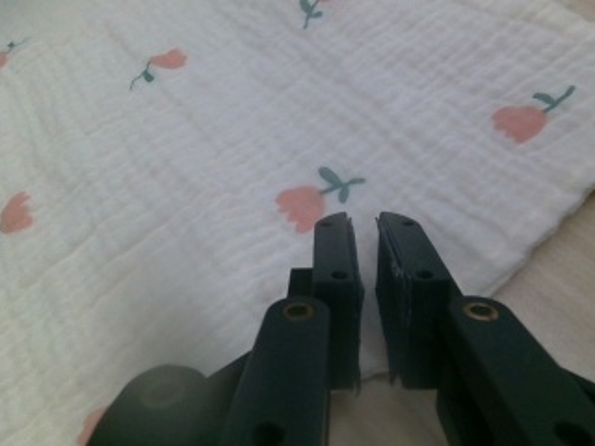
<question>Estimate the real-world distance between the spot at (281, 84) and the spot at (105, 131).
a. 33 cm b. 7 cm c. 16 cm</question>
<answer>b.</answer>
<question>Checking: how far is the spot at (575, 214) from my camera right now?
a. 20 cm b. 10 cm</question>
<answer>b.</answer>
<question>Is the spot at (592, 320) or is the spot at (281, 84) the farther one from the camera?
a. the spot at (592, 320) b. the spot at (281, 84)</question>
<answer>b.</answer>
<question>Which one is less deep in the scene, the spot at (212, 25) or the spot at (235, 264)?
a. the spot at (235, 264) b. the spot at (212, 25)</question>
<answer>a.</answer>
